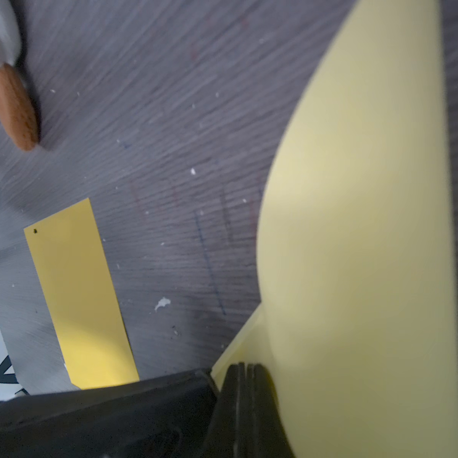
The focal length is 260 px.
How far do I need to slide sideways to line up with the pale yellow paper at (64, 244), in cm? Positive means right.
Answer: -13.3
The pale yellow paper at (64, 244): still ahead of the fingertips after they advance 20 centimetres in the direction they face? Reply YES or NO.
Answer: NO
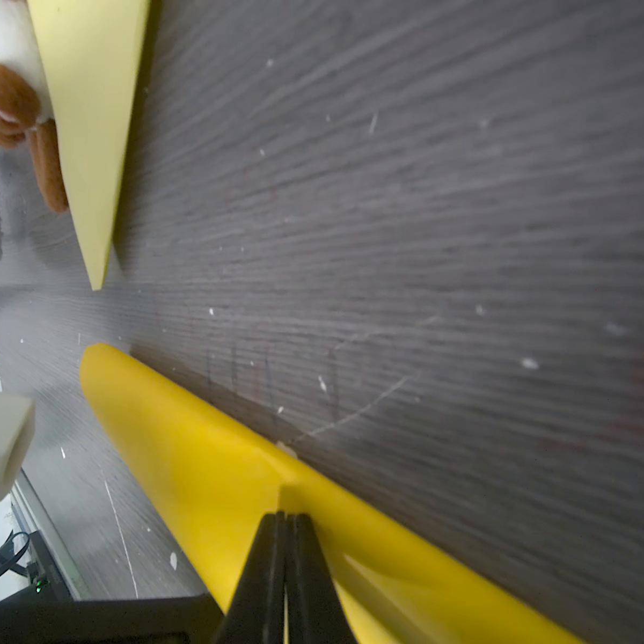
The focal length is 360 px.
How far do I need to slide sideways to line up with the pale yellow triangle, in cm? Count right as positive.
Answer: -7.9
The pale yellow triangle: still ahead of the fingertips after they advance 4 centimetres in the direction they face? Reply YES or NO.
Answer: YES
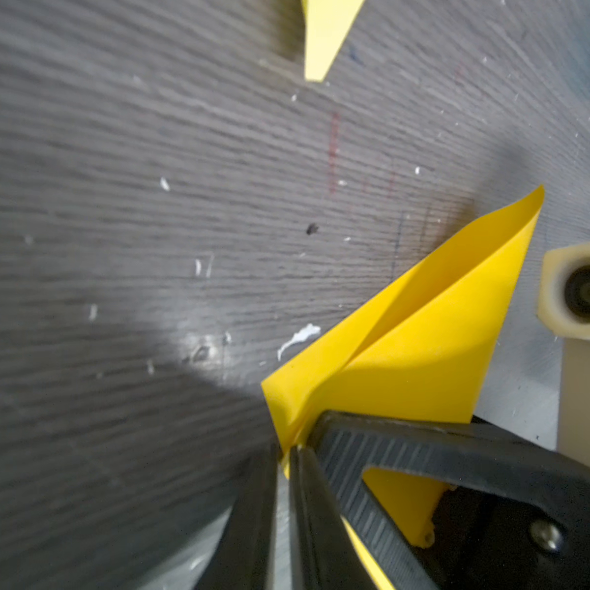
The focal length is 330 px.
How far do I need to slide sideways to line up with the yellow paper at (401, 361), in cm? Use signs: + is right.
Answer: 4.1
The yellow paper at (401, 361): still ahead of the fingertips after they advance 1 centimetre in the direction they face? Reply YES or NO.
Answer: YES
